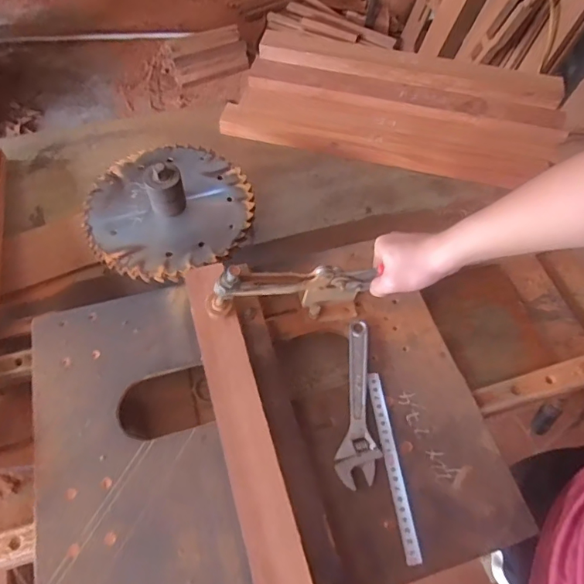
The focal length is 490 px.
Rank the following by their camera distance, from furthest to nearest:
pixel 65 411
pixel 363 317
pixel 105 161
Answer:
pixel 105 161 > pixel 363 317 > pixel 65 411

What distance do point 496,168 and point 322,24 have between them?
176.7 cm

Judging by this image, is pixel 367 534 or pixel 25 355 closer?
pixel 367 534

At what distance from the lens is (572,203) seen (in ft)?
1.361

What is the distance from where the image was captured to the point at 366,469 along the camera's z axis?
0.553 meters

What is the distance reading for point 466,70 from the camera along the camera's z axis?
2.864 feet

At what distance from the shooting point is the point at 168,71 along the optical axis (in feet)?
7.287

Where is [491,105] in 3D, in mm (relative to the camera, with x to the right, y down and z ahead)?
(369, -346, 888)

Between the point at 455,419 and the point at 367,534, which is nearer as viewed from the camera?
the point at 367,534

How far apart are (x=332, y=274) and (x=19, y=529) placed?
1.442 ft

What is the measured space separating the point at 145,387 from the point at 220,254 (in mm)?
198

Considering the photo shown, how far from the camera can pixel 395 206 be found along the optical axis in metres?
0.822

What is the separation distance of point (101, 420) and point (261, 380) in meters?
0.189

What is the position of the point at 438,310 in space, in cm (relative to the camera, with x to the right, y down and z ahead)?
(21.6, 2.6, 73.3)

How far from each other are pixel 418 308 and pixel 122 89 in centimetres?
203.1

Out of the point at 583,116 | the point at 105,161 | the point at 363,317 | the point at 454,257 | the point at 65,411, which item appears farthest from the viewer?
the point at 583,116

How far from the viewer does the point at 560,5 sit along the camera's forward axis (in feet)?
4.473

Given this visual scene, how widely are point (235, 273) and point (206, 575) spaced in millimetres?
300

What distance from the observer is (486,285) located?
0.749 metres

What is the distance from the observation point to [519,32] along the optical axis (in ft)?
4.779

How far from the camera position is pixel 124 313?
64.9cm

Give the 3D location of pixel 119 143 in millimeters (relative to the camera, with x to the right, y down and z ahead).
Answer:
(-317, -274, 879)

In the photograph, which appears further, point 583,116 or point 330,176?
point 583,116
